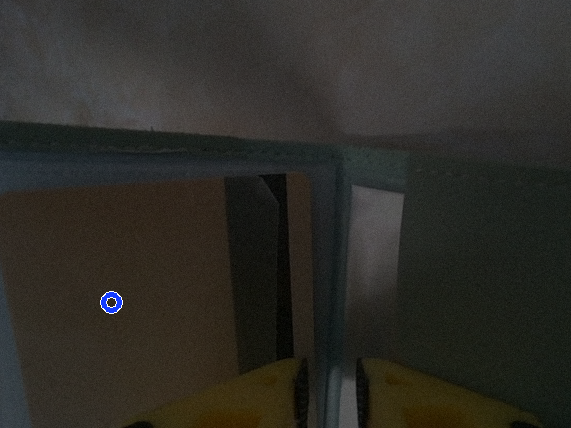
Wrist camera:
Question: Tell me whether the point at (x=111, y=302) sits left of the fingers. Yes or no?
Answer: Yes.

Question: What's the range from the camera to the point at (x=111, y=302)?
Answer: 71 mm.

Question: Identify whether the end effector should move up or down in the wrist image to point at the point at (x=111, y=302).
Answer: Up.

